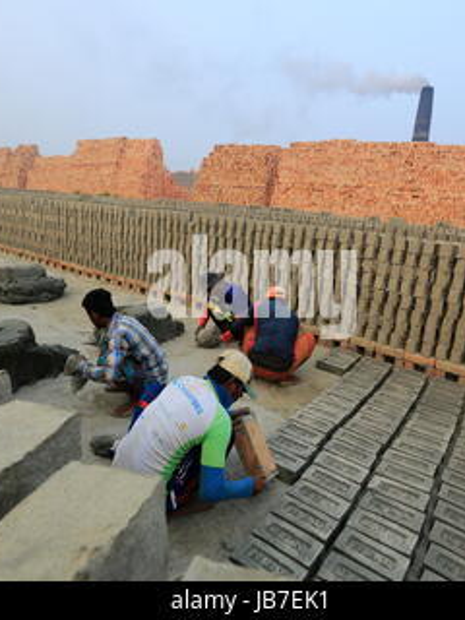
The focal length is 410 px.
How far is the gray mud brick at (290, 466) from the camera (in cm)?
318.6
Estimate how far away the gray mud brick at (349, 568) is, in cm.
228.3
